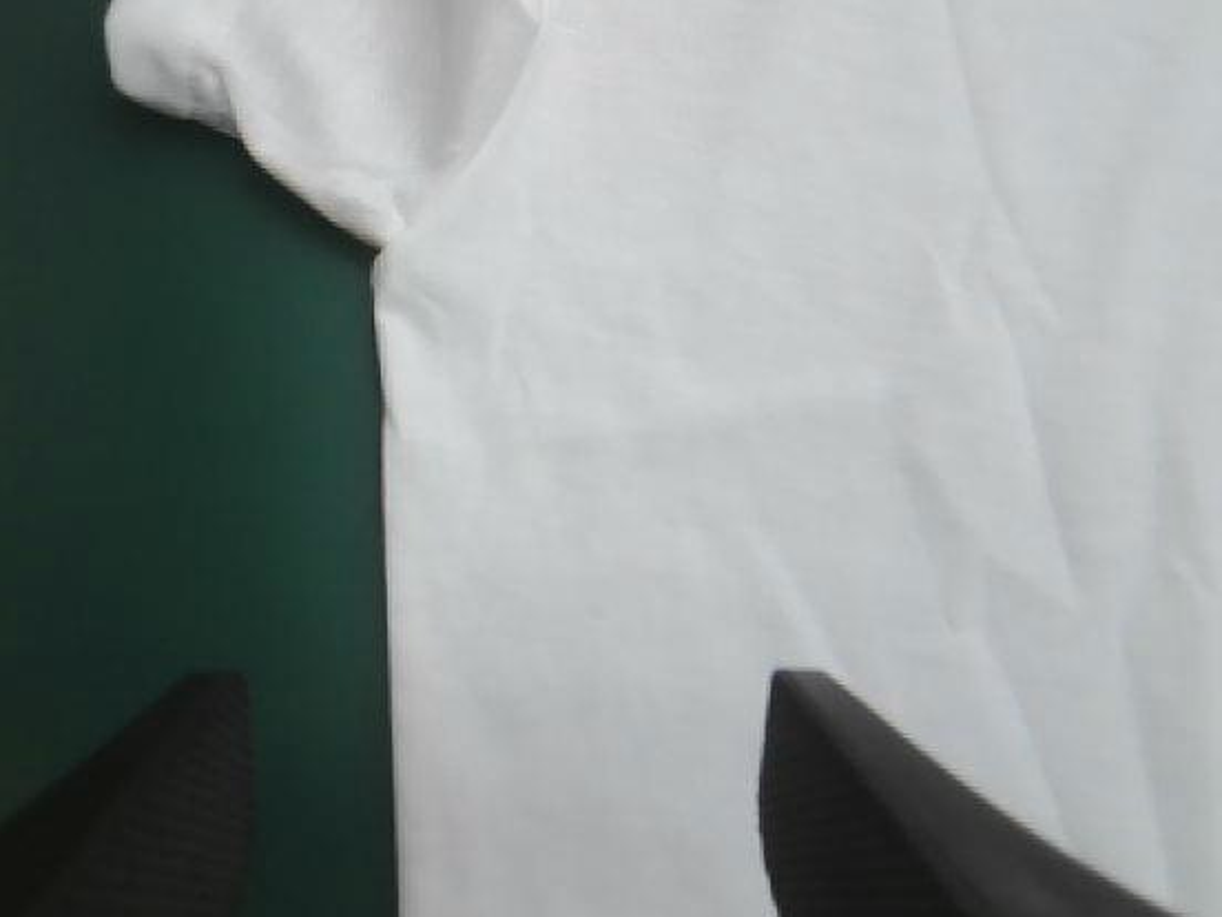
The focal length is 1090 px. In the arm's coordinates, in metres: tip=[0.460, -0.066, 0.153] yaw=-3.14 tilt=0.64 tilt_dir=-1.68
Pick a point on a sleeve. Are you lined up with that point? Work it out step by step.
Sleeve: pixel (337, 94)
Going straight down, the gripper lands at: (484, 755)
Error right in the image ≈ -0.026 m
Error up in the image ≈ 0.125 m
Image right, in the arm's axes = (cos(yaw), sin(yaw)) = (cos(-3.14), sin(-3.14)) = (-1.000, -0.002)
Image up, in the arm's axes = (-sin(yaw), cos(yaw)) = (0.002, -1.000)
Move = error right × image right + error up × image up = -0.026 × (-1.000, -0.002) + 0.125 × (0.002, -1.000) = (0.026, -0.125) m
Goal = tip + move = (0.460, -0.066) + (0.026, -0.125) = (0.486, -0.191) m
Distance to move = √(0.026² + (-0.125)²) = 0.128 m
Lined up (within 0.02 m)? 0.128 ≥ 0.02, so no
